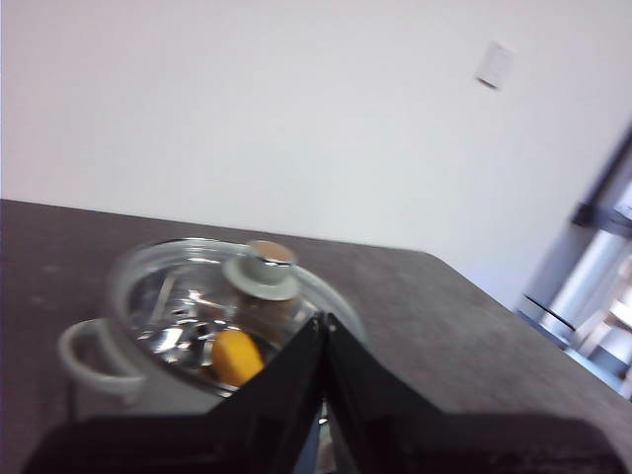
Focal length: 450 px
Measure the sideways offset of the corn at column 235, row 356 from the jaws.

left 8.3 centimeters

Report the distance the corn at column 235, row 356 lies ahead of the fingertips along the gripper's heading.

24.2 centimeters

